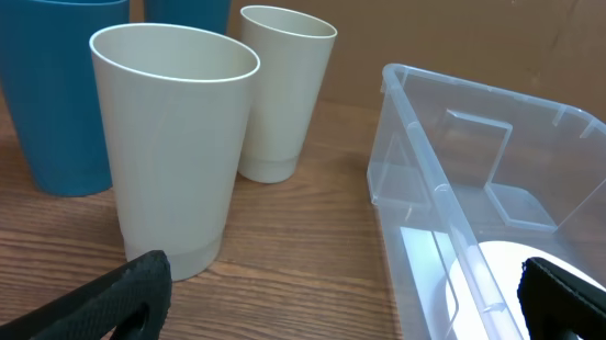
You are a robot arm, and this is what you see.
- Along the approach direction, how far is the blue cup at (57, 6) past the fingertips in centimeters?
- Approximately 16.6 cm
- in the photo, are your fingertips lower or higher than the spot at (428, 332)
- Higher
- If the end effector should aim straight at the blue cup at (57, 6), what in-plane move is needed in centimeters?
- Left: 18.2 cm / up: 5.3 cm
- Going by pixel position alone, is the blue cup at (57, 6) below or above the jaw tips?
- Above
